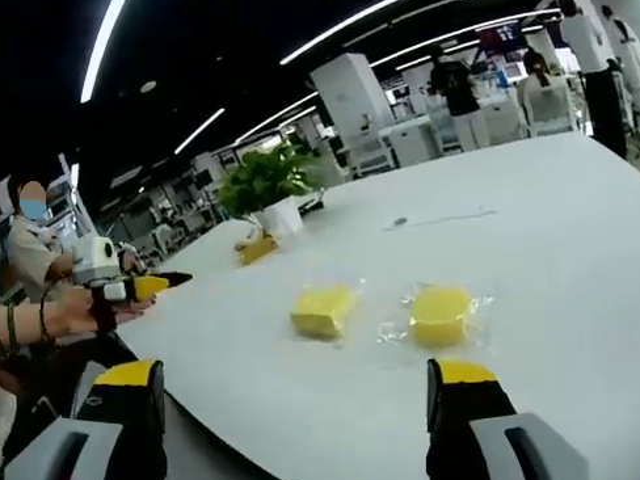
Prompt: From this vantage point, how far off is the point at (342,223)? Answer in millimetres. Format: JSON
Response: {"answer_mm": 877}

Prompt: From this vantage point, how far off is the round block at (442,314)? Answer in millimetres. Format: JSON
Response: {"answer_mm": 299}

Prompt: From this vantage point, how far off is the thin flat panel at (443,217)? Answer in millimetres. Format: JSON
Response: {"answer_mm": 609}

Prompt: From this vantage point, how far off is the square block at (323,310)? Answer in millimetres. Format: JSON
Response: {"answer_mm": 415}

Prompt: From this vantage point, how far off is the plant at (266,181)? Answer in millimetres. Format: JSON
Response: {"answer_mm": 878}

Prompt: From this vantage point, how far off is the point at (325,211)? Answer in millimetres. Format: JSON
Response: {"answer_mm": 1096}

